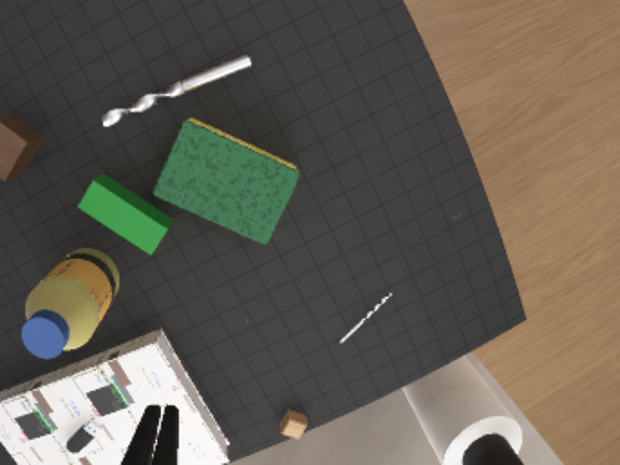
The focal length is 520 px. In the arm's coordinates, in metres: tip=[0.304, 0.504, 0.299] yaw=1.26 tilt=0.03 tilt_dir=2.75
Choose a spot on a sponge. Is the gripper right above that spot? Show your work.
Sponge: at (226, 181)
Going straight down, the gripper lands at: (212, 203)
Error right in the picture ≈ 0.010 m
Error up in the picture ≈ 0.016 m
Picture right, in the arm's axes = (cos(yaw), sin(yaw)) = (cos(1.26), sin(1.26)) = (0.306, 0.952)
Picture up, in the arm's axes = (-sin(yaw), cos(yaw)) = (-0.952, 0.306)
Move = error right × picture right + error up × picture up = 0.010 × (0.306, 0.952) + 0.016 × (-0.952, 0.306) = (-0.012, 0.014) m
New position = tip + move = (0.304, 0.504) + (-0.012, 0.014) = (0.292, 0.518) m
Length of the move = √((-0.012)² + 0.014²) = 0.018 m
Lined up (within 0.02 m)? 0.018 < 0.02, so yes
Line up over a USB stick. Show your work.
USB stick: at (82, 436)
Going straight down, the gripper lands at: (212, 203)
Error right in the picture ≈ -0.118 m
Error up in the picture ≈ -0.214 m
Picture right, in the arm's axes = (cos(yaw), sin(yaw)) = (cos(1.26), sin(1.26)) = (0.306, 0.952)
Picture up, in the arm's axes = (-sin(yaw), cos(yaw)) = (-0.952, 0.306)
Move = error right × picture right + error up × picture up = -0.118 × (0.306, 0.952) + (-0.214) × (-0.952, 0.306) = (0.168, -0.178) m
New position = tip + move = (0.304, 0.504) + (0.168, -0.178) = (0.472, 0.326) m
Length of the move = √(0.168² + (-0.178)²) = 0.245 m
Lined up already (within 0.02 m)? 0.245 ≥ 0.02, so no
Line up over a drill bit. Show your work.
Drill bit: at (181, 87)
Going straight down, the gripper lands at: (212, 203)
Error right in the picture ≈ -0.026 m
Error up in the picture ≈ 0.083 m
Picture right, in the arm's axes = (cos(yaw), sin(yaw)) = (cos(1.26), sin(1.26)) = (0.306, 0.952)
Picture up, in the arm's axes = (-sin(yaw), cos(yaw)) = (-0.952, 0.306)
Move = error right × picture right + error up × picture up = -0.026 × (0.306, 0.952) + 0.083 × (-0.952, 0.306) = (-0.087, 0.001) m
New position = tip + move = (0.304, 0.504) + (-0.087, 0.001) = (0.217, 0.505) m
Length of the move = √((-0.087)² + 0.001²) = 0.087 m
Lined up already (within 0.02 m)? 0.087 ≥ 0.02, so no
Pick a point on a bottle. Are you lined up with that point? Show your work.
Bottle: at (69, 303)
Going straight down, the gripper lands at: (212, 203)
Error right in the picture ≈ -0.094 m
Error up in the picture ≈ -0.058 m
Picture right, in the arm's axes = (cos(yaw), sin(yaw)) = (cos(1.26), sin(1.26)) = (0.306, 0.952)
Picture up, in the arm's axes = (-sin(yaw), cos(yaw)) = (-0.952, 0.306)
Move = error right × picture right + error up × picture up = -0.094 × (0.306, 0.952) + (-0.058) × (-0.952, 0.306) = (0.026, -0.107) m
New position = tip + move = (0.304, 0.504) + (0.026, -0.107) = (0.330, 0.397) m
Length of the move = √(0.026² + (-0.107)²) = 0.110 m
Lined up (within 0.02 m)? 0.110 ≥ 0.02, so no
